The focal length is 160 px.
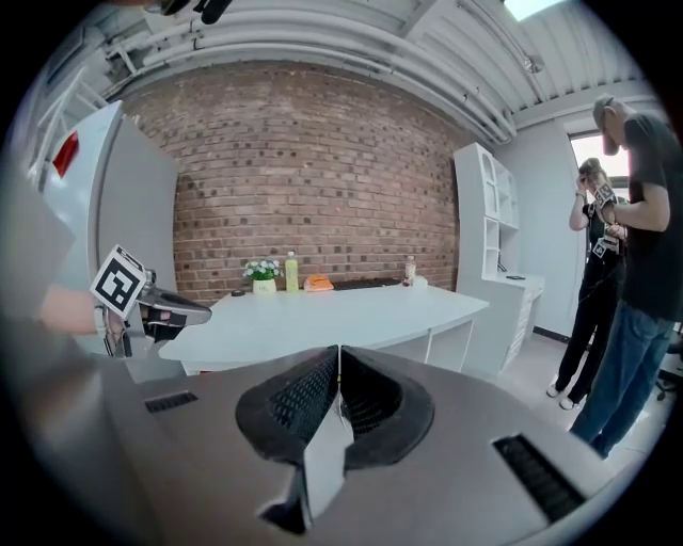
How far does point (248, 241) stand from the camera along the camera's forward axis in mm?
825

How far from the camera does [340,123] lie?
87.4 centimetres

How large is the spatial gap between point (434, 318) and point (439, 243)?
968 millimetres

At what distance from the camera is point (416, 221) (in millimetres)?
1143

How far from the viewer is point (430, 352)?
906 millimetres

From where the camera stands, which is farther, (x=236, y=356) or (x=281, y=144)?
(x=281, y=144)

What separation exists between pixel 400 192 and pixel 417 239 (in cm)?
37.7

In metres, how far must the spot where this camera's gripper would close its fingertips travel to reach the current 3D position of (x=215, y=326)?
0.532

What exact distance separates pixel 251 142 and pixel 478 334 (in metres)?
2.147

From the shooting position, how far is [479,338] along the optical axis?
1035mm

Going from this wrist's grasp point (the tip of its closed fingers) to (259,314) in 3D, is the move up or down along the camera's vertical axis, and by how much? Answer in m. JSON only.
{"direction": "down", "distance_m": 0.113}

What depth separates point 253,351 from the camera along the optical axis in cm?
33.6

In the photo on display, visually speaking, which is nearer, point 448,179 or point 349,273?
point 349,273

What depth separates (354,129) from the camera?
908 millimetres

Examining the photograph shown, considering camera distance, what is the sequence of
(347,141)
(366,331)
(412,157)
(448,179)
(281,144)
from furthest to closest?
(448,179), (412,157), (347,141), (281,144), (366,331)

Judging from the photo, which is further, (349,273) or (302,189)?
(349,273)

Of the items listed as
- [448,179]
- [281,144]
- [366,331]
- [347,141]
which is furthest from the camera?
[448,179]

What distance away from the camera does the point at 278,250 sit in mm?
883

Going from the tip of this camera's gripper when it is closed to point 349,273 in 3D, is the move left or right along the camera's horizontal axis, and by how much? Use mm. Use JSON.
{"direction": "right", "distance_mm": 58}

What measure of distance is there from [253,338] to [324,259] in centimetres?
64.8

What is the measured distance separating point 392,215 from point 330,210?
44.3 centimetres

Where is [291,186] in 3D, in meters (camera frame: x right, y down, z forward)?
(-0.289, -0.490, 0.856)

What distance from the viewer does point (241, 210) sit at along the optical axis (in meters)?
0.791

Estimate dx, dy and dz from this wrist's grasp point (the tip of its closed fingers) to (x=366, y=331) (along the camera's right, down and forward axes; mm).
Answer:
(80, 126, 345)

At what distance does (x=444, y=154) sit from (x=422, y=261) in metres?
1.078

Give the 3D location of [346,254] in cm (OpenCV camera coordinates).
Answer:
(3.0, -9.9, 100.7)

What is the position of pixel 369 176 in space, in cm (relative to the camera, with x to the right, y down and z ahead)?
(18.9, -63.0, 98.7)
